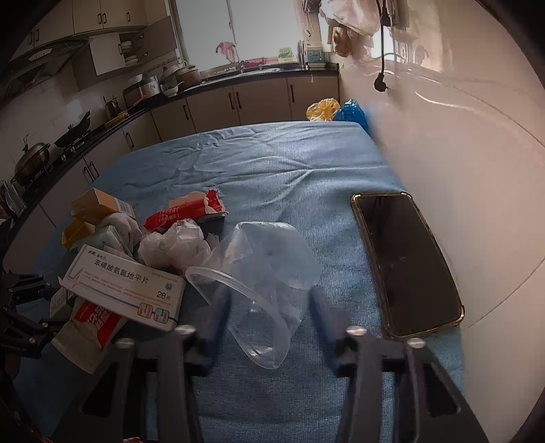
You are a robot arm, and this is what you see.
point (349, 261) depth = 17.2 cm
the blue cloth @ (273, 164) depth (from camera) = 30.0 cm
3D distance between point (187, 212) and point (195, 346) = 14.0 cm
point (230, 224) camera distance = 22.2 cm
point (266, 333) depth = 14.0 cm
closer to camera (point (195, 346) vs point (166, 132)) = point (195, 346)
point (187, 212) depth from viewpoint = 18.5 cm
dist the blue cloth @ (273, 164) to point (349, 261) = 19.2 cm
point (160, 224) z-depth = 18.1 cm
